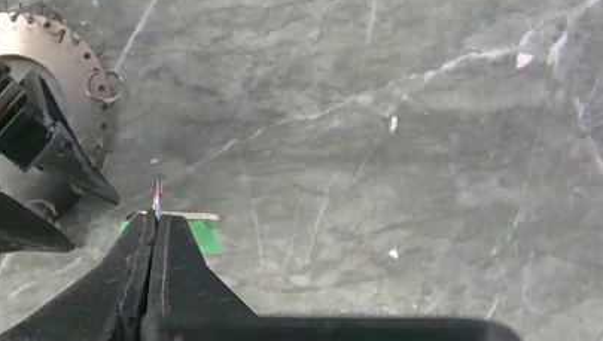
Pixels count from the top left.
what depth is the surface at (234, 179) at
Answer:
Around 0.35 m.
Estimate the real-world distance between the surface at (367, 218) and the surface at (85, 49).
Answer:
Estimated: 0.19 m.
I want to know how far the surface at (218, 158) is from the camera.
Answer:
The depth is 0.35 m.
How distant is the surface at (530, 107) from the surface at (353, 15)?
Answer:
Roughly 0.10 m.
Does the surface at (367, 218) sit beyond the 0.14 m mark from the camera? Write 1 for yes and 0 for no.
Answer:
1
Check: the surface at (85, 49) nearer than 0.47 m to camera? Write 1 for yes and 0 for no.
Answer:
1
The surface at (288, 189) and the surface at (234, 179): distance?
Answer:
Roughly 0.03 m in a straight line.
